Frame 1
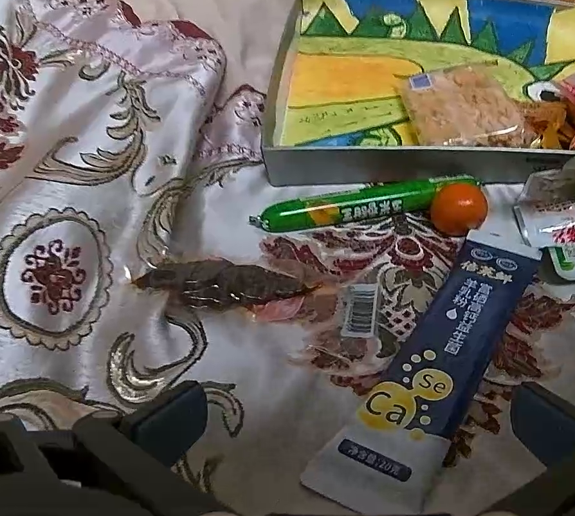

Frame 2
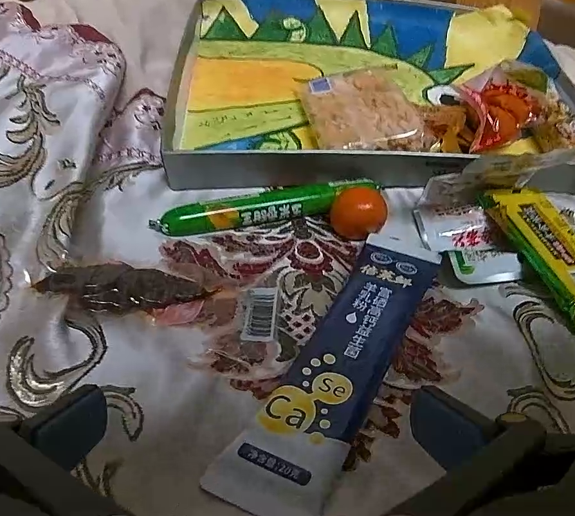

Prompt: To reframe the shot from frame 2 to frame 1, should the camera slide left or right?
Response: left

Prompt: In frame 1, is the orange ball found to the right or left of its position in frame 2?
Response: right

